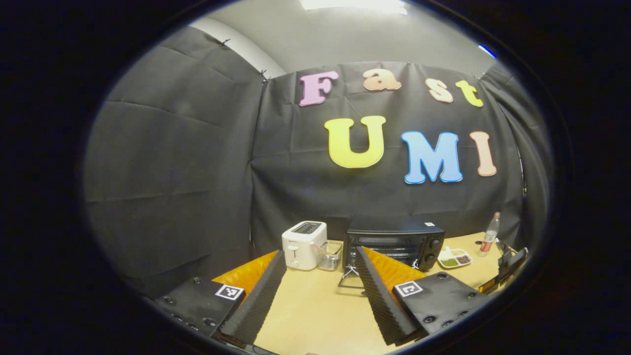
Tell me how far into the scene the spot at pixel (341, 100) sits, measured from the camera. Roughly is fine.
0.90 m
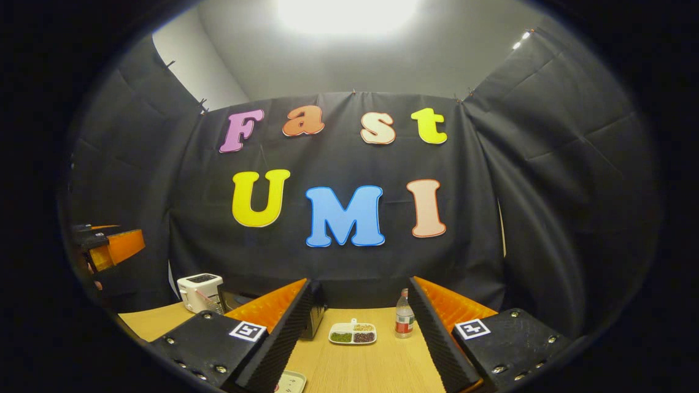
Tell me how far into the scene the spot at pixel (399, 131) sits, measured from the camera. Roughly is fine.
0.99 m
